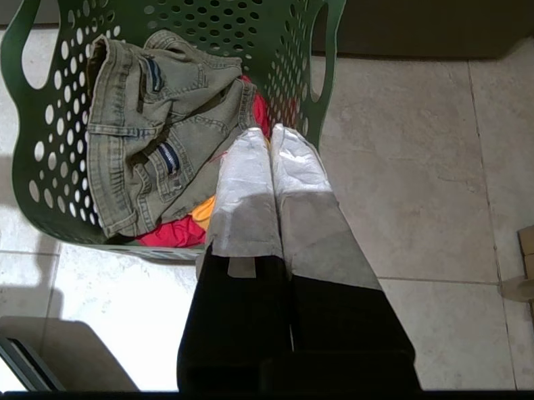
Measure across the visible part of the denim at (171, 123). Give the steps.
Actual size ≈ 28.4 cm
Endpoints: (171, 32), (171, 220)
Apparent size = 220 - 32 = 188 px
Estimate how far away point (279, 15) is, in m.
0.603
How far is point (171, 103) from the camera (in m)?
0.584
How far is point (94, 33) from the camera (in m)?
0.547
